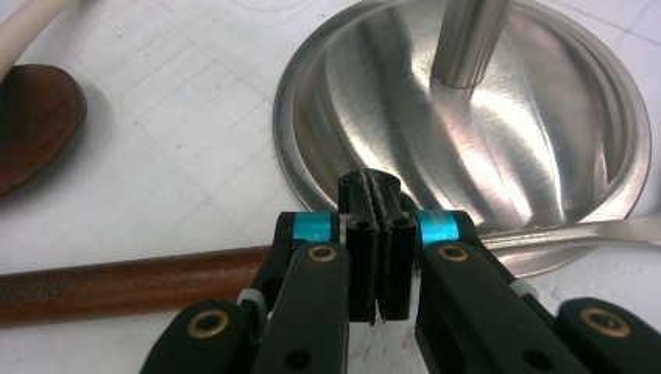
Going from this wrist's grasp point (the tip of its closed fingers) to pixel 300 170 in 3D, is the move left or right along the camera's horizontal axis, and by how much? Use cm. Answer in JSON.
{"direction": "left", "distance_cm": 2.1}

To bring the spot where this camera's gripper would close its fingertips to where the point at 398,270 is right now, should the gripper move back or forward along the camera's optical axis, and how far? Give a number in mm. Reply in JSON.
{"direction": "back", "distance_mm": 35}

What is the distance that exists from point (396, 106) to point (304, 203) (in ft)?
0.177

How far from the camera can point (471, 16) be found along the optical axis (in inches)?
4.00

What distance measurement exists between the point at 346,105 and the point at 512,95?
0.065m

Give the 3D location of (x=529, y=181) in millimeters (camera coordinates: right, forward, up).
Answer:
(71, 121, 2)

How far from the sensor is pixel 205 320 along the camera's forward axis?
56 mm

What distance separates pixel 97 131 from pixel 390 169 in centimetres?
13.5

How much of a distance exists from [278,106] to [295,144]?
0.023 metres

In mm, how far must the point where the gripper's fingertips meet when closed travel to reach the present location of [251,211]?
43

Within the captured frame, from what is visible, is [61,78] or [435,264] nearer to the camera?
[435,264]

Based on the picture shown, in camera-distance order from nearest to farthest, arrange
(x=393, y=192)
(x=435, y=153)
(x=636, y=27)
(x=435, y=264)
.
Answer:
1. (x=435, y=264)
2. (x=393, y=192)
3. (x=435, y=153)
4. (x=636, y=27)

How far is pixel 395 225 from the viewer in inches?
3.04

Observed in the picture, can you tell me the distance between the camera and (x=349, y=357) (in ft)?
0.344

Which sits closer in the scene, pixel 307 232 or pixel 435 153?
pixel 307 232

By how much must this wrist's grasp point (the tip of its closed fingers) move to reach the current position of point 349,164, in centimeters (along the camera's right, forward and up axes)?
(-0.2, 1.7, 1.5)

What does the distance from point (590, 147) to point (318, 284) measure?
12.2 centimetres

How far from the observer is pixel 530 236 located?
11.4 centimetres

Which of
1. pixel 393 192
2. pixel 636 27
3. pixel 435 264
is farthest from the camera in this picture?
pixel 636 27

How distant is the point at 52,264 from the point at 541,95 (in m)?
0.200

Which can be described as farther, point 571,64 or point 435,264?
point 571,64

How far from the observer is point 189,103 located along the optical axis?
0.157 metres

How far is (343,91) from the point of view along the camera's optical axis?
0.474 ft

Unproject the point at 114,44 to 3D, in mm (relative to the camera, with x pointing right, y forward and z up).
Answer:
(-116, 181, 76)

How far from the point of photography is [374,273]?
0.077 meters

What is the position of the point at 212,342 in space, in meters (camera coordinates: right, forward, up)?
(-0.018, 0.051, -0.023)

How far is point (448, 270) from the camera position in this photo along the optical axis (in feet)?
0.210
